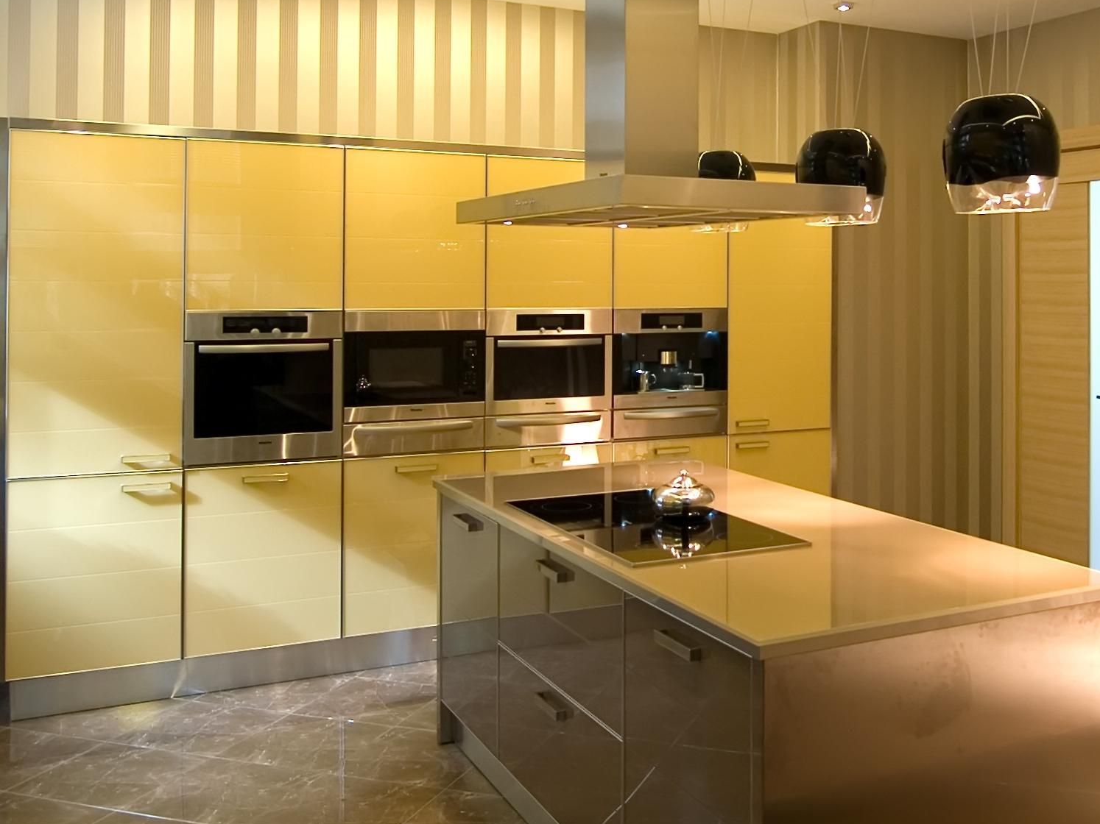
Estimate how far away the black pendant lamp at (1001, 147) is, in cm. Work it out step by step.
Endpoints: (1001, 94), (1001, 213)
Actual span ≈ 25.9 cm
Apparent span = 213 - 94 = 119 px
Focal length ≈ 1200 px
Depth = focal length * actual span / apparent span = 1200 * 25.9 / 119 = 261.2 cm
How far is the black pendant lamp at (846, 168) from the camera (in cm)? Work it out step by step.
Endpoints: (840, 128), (840, 224)
Actual span ≈ 24.5 cm
Apparent span = 224 - 128 = 96 px
Depth = focal length * actual span / apparent span = 1200 * 24.5 / 96 = 306.2 cm
